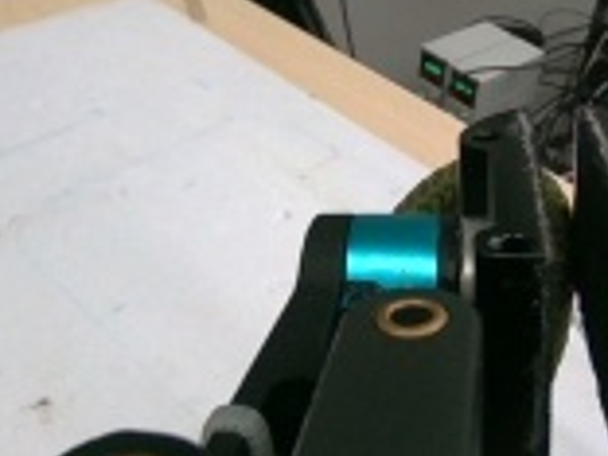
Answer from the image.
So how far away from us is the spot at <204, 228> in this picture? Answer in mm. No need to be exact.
About 466 mm from the camera.
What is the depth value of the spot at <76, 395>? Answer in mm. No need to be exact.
The depth is 384 mm.
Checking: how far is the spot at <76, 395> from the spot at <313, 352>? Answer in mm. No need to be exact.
I'd say 327 mm.
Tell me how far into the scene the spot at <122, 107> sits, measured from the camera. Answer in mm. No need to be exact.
Roughly 552 mm.
